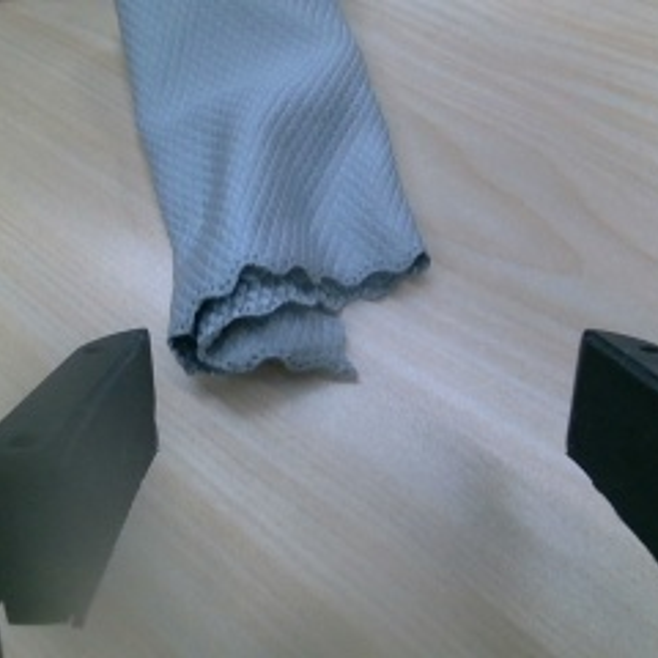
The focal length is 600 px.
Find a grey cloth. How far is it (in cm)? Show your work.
Position in the image: (261, 124)
Edge pixels: (159, 199), (392, 162)
Size in pixels = sqrt((392 - 159)^2 + (199 - 162)^2) = 236 px
True size ≈ 6.5 cm
Depth = focal length * true size / size in pixels = 600 * 6.5 / 236 = 16.5 cm
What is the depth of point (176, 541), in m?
0.136
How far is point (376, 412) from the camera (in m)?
0.144
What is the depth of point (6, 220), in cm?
17.6
